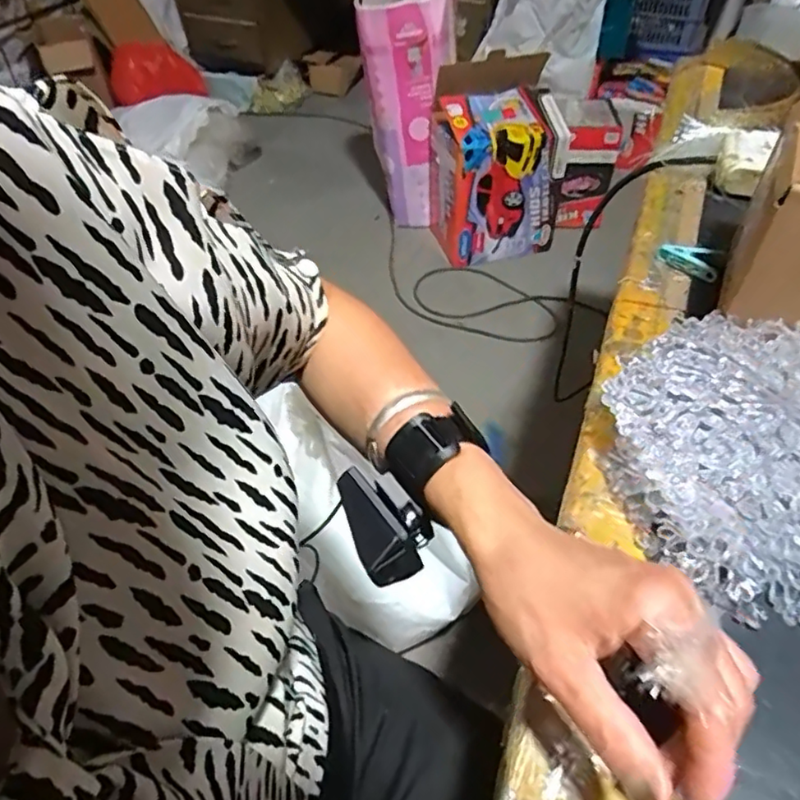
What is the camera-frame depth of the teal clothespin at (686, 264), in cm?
50.6
